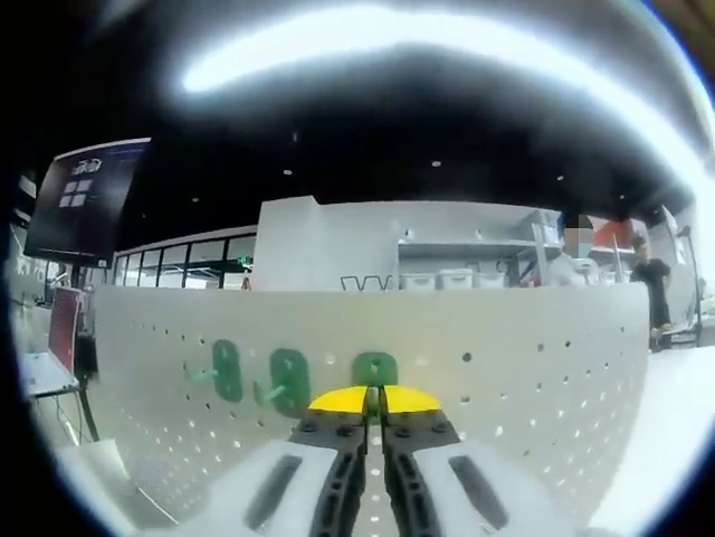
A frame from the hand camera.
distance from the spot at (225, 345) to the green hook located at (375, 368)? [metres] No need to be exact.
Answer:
0.10 metres.
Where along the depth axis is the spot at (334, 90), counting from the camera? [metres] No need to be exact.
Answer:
1.46 metres.
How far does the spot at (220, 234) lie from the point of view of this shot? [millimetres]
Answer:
3496 millimetres.
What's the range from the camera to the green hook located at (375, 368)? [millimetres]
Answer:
128 millimetres.
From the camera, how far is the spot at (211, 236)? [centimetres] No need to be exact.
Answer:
350 centimetres.
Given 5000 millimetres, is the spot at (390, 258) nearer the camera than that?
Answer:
Yes.
